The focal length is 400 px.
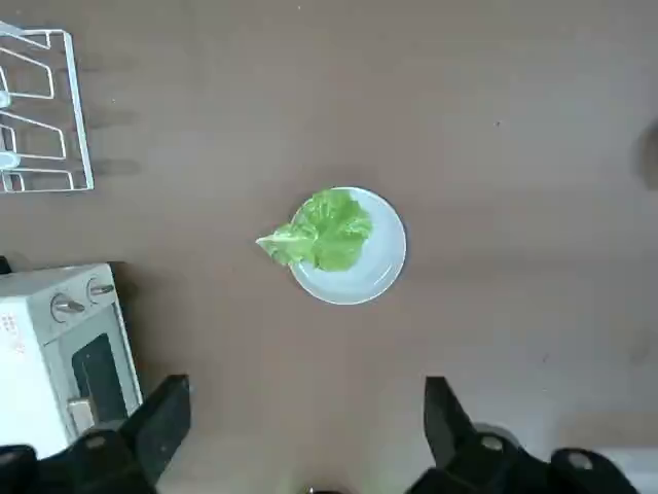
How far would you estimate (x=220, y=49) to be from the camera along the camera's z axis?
0.58 m

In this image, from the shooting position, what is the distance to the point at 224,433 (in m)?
0.70

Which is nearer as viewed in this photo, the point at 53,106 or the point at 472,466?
the point at 472,466

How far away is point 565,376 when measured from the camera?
0.68 m

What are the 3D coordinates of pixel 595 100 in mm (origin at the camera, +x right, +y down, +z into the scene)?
(394, -227, 587)

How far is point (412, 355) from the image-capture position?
0.67 m

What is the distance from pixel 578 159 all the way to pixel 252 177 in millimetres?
500

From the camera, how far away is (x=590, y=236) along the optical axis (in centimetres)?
62.8

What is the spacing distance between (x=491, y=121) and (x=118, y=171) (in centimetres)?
57.6

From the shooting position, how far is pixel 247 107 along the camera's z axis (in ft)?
1.96

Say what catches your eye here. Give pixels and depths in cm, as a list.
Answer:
- lettuce (326, 230): 61.7 cm
- plate (384, 257): 62.8 cm

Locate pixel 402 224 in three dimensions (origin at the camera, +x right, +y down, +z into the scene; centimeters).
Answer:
(11.3, -4.4, 62.8)

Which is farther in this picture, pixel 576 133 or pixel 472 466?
pixel 576 133

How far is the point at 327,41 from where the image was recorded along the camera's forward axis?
0.58 meters

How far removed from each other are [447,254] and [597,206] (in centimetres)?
24.4

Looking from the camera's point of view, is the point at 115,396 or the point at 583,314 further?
the point at 583,314

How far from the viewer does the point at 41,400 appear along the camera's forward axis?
47.2 centimetres

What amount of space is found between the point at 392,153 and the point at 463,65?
16.2 centimetres
